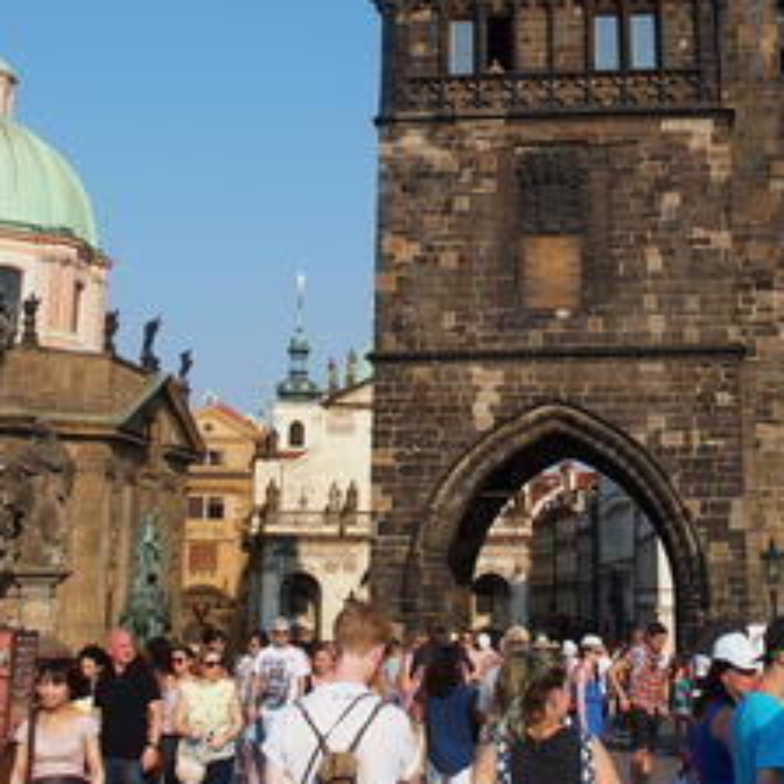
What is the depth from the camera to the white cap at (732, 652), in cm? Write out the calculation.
Opposite edges: (710, 655), (759, 655)
Actual size across the line of sight ≈ 20.9 cm
Apparent size = 759 - 710 = 49 px
Focal length ≈ 1270 px
Depth = focal length * actual size / apparent size = 1270 * 20.9 / 49 = 541.7 cm
